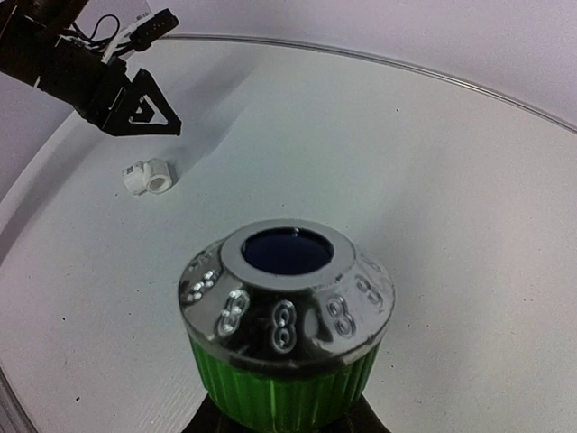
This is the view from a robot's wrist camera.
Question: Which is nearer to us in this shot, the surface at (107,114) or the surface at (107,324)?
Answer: The surface at (107,114).

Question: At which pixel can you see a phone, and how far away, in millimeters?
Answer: I don't see a phone.

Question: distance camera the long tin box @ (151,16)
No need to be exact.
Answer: No long tin box in view, so I can't say.

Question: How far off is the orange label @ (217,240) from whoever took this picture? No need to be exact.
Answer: I don't see the orange label anywhere in the frame.

